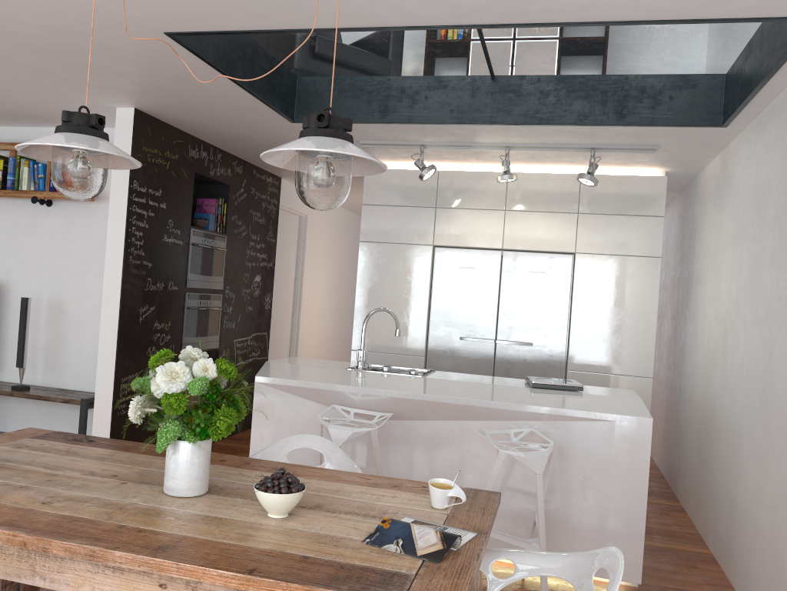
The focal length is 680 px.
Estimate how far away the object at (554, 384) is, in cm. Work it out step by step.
Endpoints: (525, 381), (583, 385)
True size ≈ 34.9 cm
Size in the image = √((583 - 525)² + (385 - 381)²) = 58 px
Depth = focal length · true size / size in the image = 680 · 34.9 / 58 = 409.2 cm
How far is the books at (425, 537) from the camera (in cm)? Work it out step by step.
Endpoints: (362, 541), (476, 534)
True size ≈ 30.4 cm
Size in the image = √((476 - 362)² + (541 - 534)²) = 114 px
Depth = focal length · true size / size in the image = 680 · 30.4 / 114 = 181.3 cm
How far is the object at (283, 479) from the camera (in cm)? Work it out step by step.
Endpoints: (254, 485), (305, 485)
True size ≈ 14.2 cm
Size in the image = 305 - 254 = 51 px
Depth = focal length · true size / size in the image = 680 · 14.2 / 51 = 189.3 cm
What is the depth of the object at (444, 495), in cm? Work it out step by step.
Endpoints: (429, 495), (465, 495)
True size ≈ 11.0 cm
Size in the image = 465 - 429 = 36 px
Depth = focal length · true size / size in the image = 680 · 11.0 / 36 = 207.8 cm
